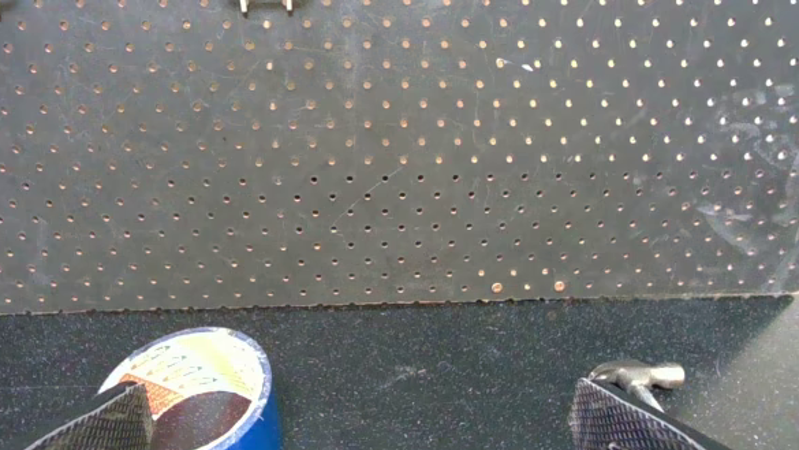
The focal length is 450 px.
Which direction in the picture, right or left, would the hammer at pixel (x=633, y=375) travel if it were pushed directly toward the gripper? left
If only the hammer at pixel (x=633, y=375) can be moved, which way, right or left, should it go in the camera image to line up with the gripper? left
